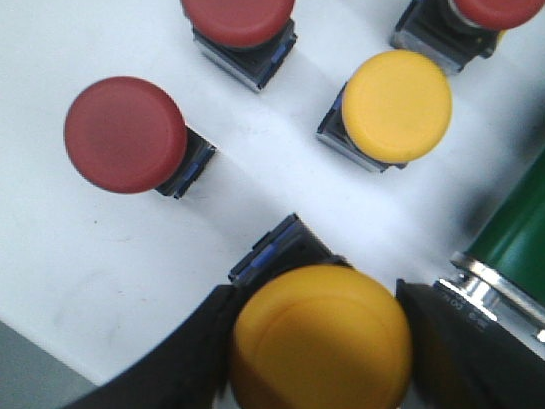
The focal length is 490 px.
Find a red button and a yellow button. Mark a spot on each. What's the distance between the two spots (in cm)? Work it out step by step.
Red button: at (125, 131), depth ≈ 16.0 cm
Yellow button: at (396, 99), depth ≈ 16.7 cm
Offset across the image ≈ 9.0 cm
Depth offset = 16.7 - 16.0 = 0.7 cm
Distance = √(offset across the image² + depth offset²) = √(9.0² + 0.7²) = 9.0 cm
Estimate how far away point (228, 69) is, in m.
0.225
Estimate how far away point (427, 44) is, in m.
0.218
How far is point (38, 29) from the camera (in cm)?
22.7
